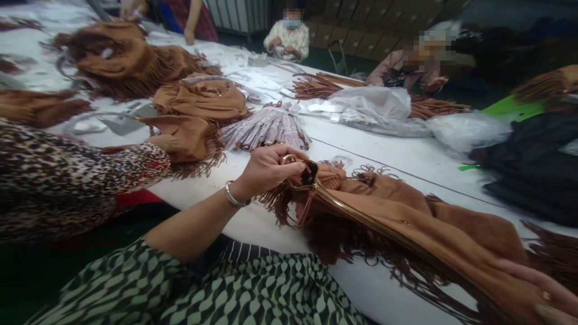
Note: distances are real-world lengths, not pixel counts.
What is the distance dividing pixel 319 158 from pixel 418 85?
1.381 metres

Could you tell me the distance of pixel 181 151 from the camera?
1.737ft

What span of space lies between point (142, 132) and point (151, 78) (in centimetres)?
47.5

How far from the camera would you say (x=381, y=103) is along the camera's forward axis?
2.562 ft

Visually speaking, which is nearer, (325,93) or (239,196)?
(239,196)

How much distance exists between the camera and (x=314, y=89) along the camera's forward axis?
0.968 m

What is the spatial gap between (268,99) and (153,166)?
2.723 feet

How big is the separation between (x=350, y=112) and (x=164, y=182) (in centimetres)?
104.2

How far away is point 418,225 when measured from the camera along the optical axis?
254mm

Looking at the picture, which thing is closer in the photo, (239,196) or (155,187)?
(239,196)

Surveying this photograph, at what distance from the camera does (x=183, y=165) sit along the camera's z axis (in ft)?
1.983

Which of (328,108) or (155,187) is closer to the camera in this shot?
(155,187)

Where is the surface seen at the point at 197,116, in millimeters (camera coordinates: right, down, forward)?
(-396, -289, 665)

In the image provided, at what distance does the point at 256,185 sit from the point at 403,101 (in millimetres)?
981

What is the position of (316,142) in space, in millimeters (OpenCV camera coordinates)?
(167, -130, 702)

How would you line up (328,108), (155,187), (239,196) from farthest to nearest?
(328,108)
(155,187)
(239,196)

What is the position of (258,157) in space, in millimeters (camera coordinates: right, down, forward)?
(-33, -9, 197)

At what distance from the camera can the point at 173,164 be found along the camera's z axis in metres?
0.606

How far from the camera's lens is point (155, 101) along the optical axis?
73.9 centimetres

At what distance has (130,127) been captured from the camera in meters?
0.672

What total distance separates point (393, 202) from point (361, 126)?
637 mm

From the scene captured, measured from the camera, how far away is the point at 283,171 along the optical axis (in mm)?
194

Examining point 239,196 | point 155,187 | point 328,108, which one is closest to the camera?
point 239,196
